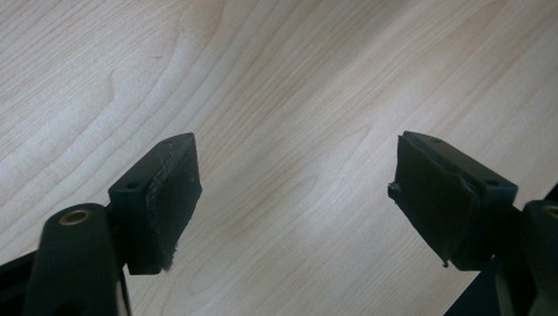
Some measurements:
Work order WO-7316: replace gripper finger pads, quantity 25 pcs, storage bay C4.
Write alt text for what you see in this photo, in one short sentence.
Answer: Two dark gripper fingers are held apart over a bare, pale wood-grain surface.
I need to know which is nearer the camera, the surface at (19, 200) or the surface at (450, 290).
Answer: The surface at (19, 200).
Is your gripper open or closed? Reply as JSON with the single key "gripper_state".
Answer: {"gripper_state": "open"}
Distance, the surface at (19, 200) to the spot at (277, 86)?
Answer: Around 16.4 cm.
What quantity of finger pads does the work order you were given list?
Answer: 25 pcs
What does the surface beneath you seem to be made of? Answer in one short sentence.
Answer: It seems to be made of wood or a wood-grain laminate.
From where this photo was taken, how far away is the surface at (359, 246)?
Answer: Around 18.3 cm.
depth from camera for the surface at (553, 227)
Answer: Around 6.1 cm.
